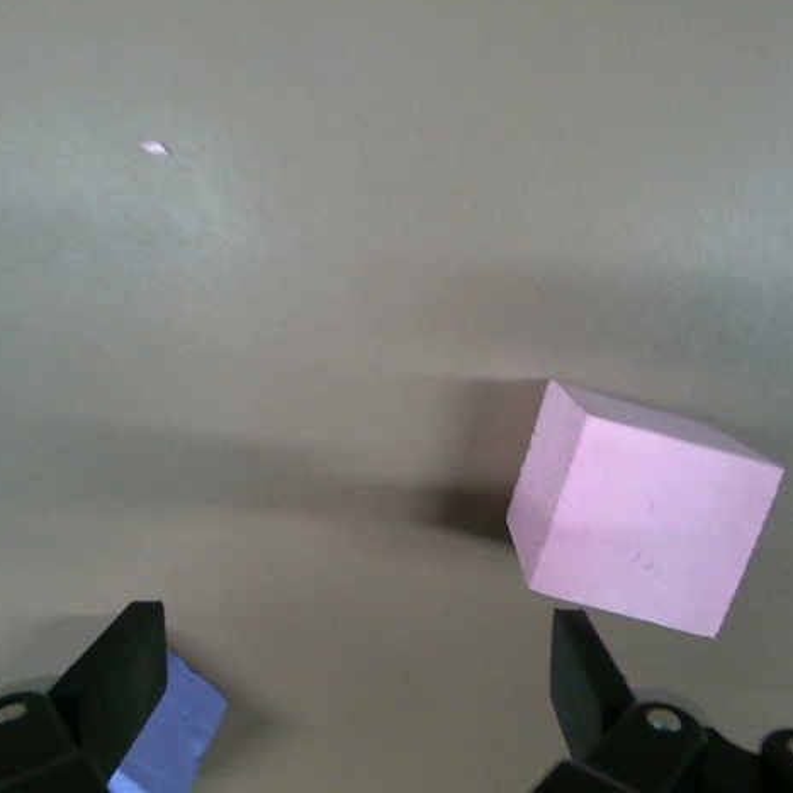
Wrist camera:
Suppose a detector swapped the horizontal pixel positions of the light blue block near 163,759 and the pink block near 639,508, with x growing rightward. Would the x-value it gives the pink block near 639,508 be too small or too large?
too small

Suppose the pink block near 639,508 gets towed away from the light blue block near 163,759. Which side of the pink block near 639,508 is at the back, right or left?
left

